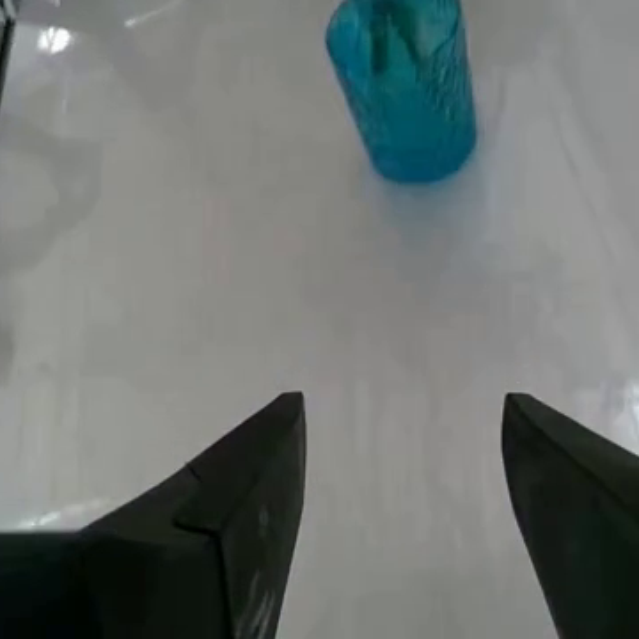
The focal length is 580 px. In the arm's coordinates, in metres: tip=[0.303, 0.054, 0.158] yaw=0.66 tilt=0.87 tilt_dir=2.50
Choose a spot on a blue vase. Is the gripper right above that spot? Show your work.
Blue vase: pixel (402, 89)
Going straight down, the gripper lands at: (491, 530)
Error right in the image ≈ -0.015 m
Error up in the image ≈ 0.186 m
Image right, in the arm's axes = (cos(yaw), sin(yaw)) = (cos(0.66), sin(0.66)) = (0.790, 0.613)
Image up, in the arm's axes = (-sin(yaw), cos(yaw)) = (-0.613, 0.790)
Move = error right · image right + error up · image up = -0.015 · (0.790, 0.613) + 0.186 · (-0.613, 0.790) = (-0.126, 0.138) m
New position = tip + move = (0.303, 0.054) + (-0.126, 0.138) = (0.177, 0.192) m
Length of the move = √((-0.126)² + 0.138²) = 0.187 m
Lined up (within 0.02 m)? 0.187 ≥ 0.02, so no
